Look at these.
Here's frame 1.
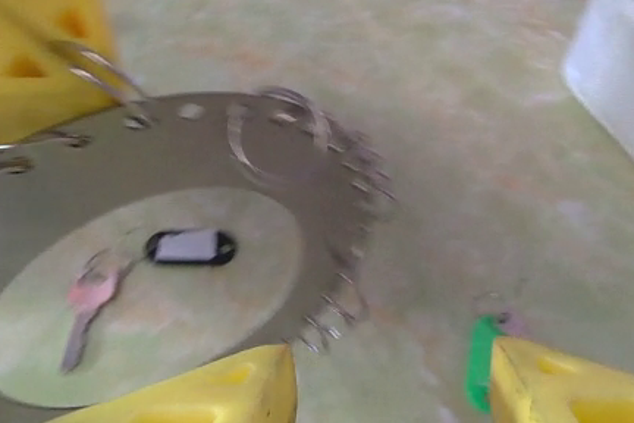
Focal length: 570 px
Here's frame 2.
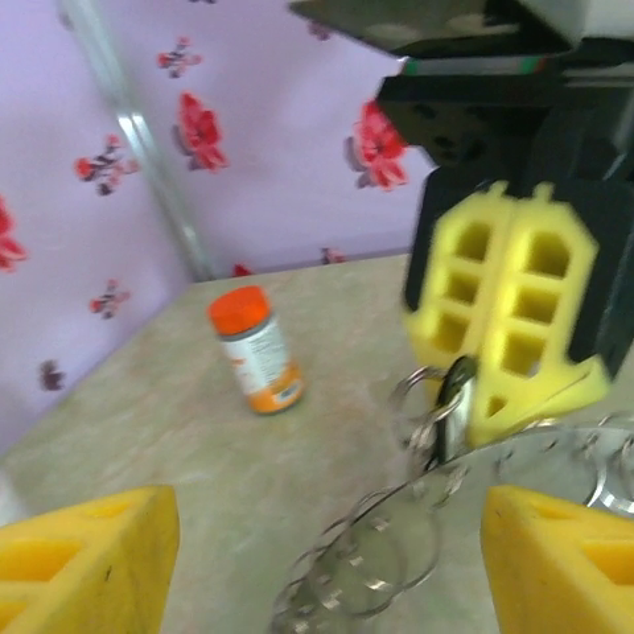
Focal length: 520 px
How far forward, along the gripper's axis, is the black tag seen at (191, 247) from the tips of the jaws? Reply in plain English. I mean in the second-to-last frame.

The forward offset of the black tag seen at (191, 247) from the gripper's fingertips along the gripper's pointing direction is 18.8 centimetres.

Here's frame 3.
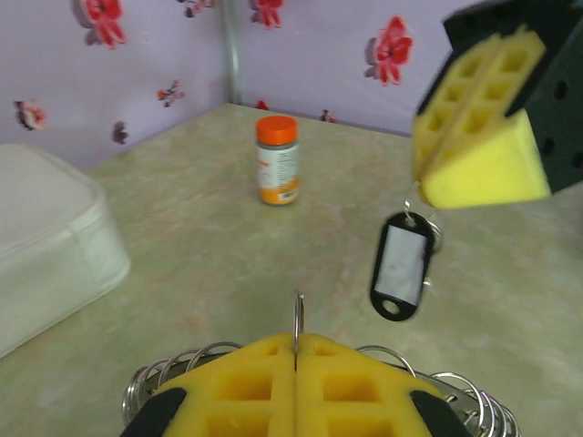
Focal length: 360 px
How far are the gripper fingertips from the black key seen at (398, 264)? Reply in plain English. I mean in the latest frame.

Distance from the fingertips to the black key seen at (398, 264): 7.8 centimetres.

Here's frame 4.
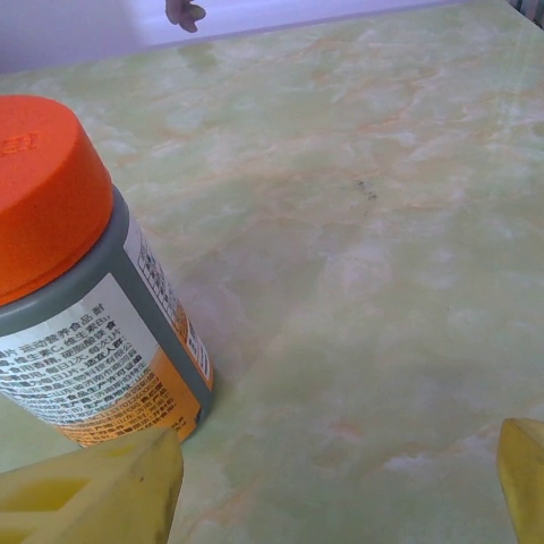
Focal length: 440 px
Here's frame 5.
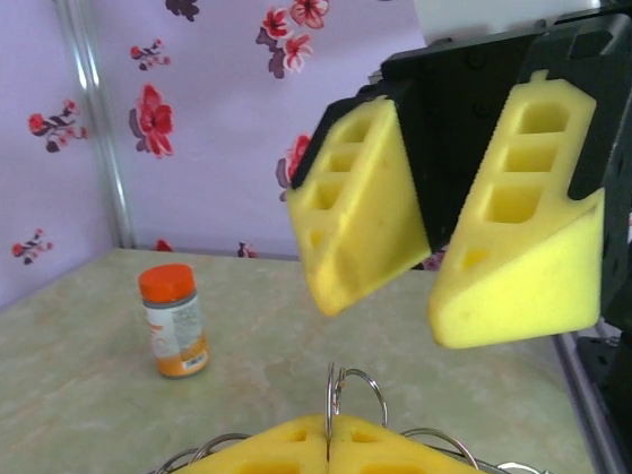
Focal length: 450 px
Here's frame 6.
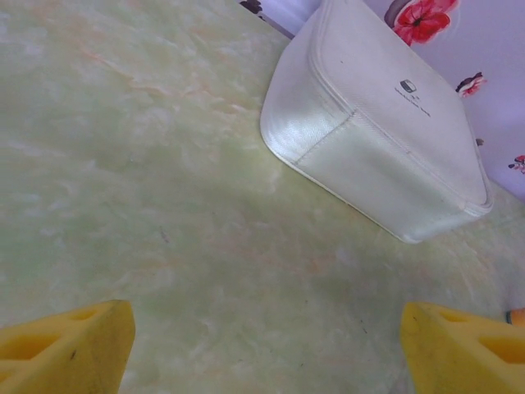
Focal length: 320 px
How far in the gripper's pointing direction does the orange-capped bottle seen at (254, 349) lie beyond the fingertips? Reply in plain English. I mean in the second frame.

In the gripper's forward direction, the gap from the tips to the orange-capped bottle seen at (254, 349) measures 30.0 centimetres.

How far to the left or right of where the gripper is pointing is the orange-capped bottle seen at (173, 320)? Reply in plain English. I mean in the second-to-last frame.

In the left-right direction, the orange-capped bottle seen at (173, 320) is displaced from the claw by 15.1 centimetres to the left.

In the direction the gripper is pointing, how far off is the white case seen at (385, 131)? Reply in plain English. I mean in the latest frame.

Along where the gripper points, the separation between its tips and the white case seen at (385, 131) is 20.4 centimetres.

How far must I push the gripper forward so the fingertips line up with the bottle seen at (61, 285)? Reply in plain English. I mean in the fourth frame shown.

Along where the gripper points, the separation between its tips and the bottle seen at (61, 285) is 1.1 centimetres.

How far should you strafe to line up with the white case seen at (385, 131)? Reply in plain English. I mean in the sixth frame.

To line the gripper up with the white case seen at (385, 131), it needs to move 10.2 centimetres to the right.

